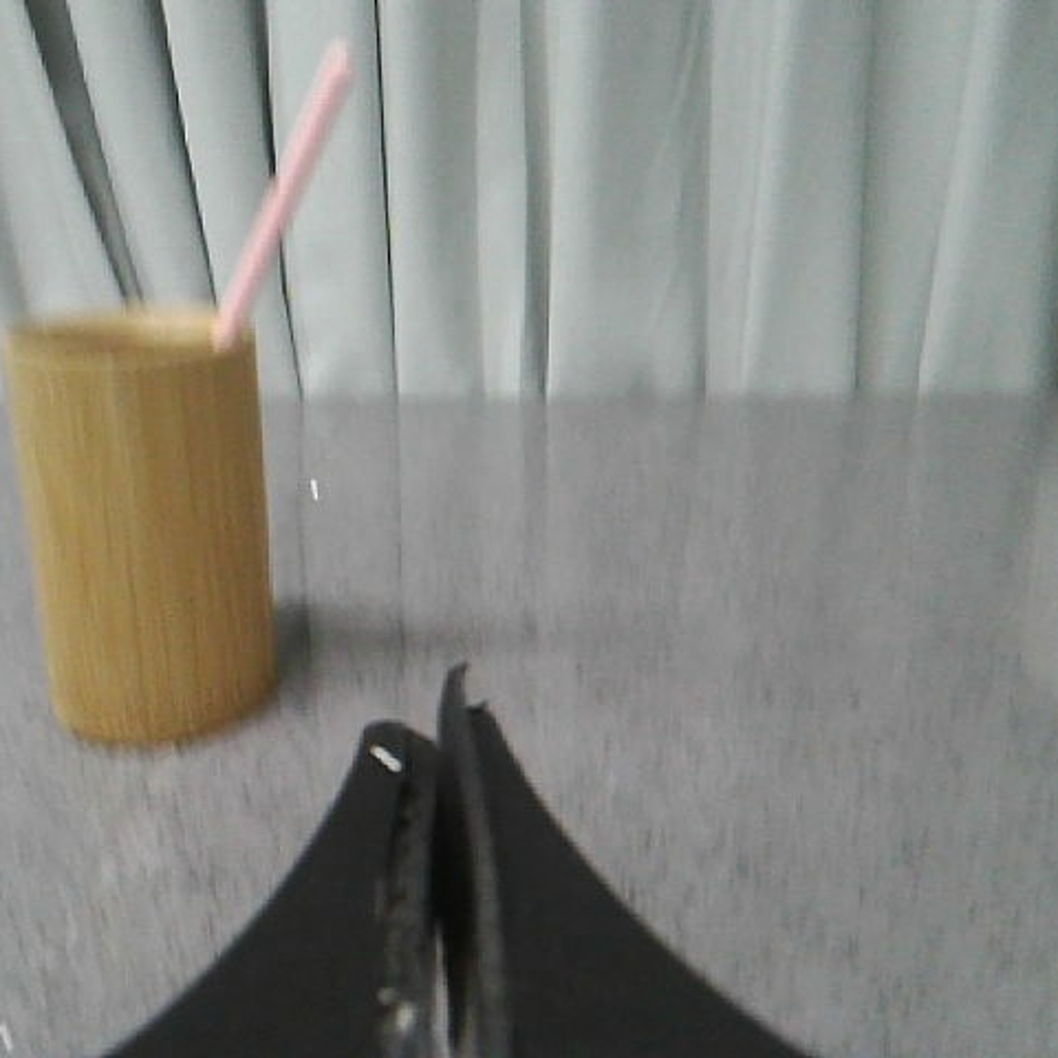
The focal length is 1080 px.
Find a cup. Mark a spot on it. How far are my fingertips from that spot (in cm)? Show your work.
Where the fingertips would meet: pixel (439, 801), depth ≈ 11.7 cm
Cup: pixel (137, 417), depth ≈ 32.9 cm
Forward = object depth - fingertip depth = 32.9 - 11.7 = 21.2 cm
Right of the fingertips ≈ -8.6 cm
Down from the fingertips ≈ -5.8 cm
Straight-line distance = sqrt(forward^2 + right^2 + down^2) = sqrt(21.2^2 + (-8.6)^2 + (-5.8)^2) = 23.6 cm
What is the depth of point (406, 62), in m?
0.701
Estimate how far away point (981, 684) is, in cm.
38.8
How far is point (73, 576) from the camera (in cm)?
34.8
